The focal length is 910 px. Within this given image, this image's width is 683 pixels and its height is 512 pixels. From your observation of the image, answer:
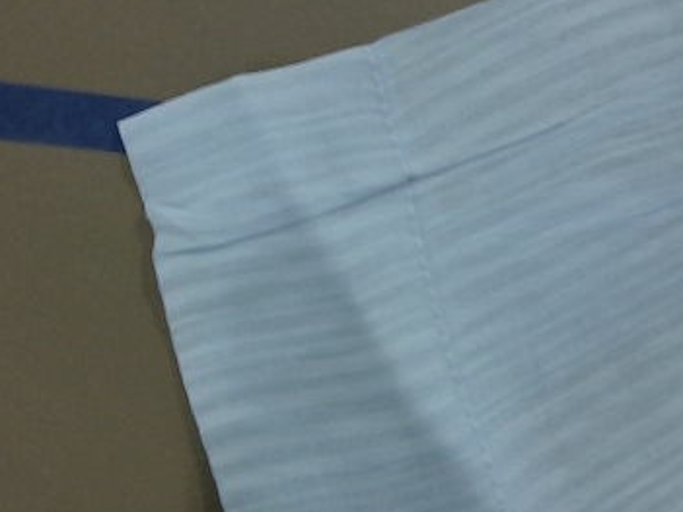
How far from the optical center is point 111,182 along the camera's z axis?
15.6cm

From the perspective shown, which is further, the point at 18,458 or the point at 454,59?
the point at 454,59

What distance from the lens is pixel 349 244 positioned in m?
0.164

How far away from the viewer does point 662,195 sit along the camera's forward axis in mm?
179

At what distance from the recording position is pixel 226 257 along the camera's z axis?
159 millimetres

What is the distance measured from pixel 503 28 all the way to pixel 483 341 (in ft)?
0.196

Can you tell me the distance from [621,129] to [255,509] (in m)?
0.100

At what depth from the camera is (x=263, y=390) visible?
160 mm

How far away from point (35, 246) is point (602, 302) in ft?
0.343

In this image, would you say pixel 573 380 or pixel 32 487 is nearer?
pixel 32 487

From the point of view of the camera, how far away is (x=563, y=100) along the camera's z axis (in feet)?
0.577

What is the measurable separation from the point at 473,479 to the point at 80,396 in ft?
0.235

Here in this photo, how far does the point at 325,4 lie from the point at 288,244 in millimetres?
45

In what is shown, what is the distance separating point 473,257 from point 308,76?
0.045 m

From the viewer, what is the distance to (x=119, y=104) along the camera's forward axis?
157mm

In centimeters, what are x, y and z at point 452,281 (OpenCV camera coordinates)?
(2.0, 0.5, 16.8)

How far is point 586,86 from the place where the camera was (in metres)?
0.177

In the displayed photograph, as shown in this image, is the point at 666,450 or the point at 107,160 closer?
the point at 107,160

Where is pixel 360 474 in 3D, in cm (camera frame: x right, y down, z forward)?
(0.3, 3.9, 16.2)

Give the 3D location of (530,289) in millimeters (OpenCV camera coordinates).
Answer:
(35, 6, 172)

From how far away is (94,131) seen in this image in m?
0.156
